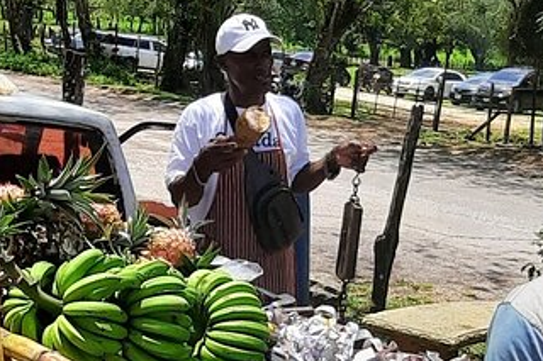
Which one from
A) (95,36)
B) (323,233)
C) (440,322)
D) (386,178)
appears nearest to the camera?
(440,322)

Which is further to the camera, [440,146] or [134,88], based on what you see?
[134,88]

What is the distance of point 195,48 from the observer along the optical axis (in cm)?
2783

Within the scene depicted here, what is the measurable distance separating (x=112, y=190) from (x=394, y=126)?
2151cm

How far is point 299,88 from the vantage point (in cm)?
2529

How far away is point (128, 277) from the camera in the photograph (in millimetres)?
2730

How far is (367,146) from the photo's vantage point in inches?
180

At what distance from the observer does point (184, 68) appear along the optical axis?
29083 mm

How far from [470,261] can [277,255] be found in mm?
6938

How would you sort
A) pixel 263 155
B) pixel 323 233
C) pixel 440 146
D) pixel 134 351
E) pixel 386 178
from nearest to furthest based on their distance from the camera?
pixel 134 351 < pixel 263 155 < pixel 323 233 < pixel 386 178 < pixel 440 146

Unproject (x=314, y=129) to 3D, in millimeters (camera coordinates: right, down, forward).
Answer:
(1060, -1240, 22785)

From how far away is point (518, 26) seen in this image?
29.4 m

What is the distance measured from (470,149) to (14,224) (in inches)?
772

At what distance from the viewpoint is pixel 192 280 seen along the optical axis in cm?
303

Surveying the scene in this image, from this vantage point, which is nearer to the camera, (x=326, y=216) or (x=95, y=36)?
(x=326, y=216)

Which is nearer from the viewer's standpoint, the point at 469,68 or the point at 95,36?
the point at 95,36

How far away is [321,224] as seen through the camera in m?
12.2

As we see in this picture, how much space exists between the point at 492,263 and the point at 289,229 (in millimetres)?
7214

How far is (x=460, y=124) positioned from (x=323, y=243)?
672 inches

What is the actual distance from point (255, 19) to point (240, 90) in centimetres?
37

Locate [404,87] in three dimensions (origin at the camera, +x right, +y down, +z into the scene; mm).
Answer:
(5259, -3661, 36861)

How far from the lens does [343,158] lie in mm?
4530

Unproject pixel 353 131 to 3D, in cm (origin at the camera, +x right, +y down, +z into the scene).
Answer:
(208, -123, 2345)
